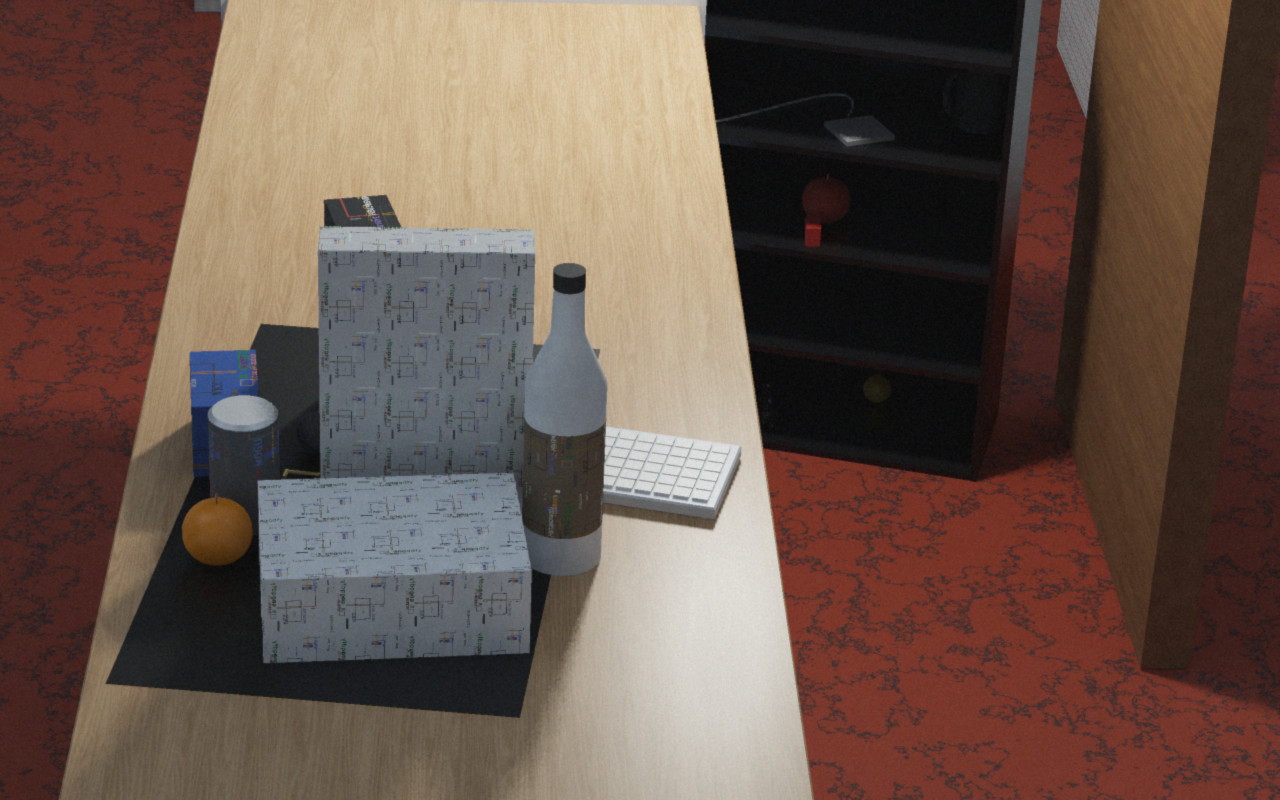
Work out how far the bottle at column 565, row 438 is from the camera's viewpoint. 2.9 m
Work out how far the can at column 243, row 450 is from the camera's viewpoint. 2.9 m
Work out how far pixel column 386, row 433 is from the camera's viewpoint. 2.9 m
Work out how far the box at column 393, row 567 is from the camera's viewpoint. 2.8 m
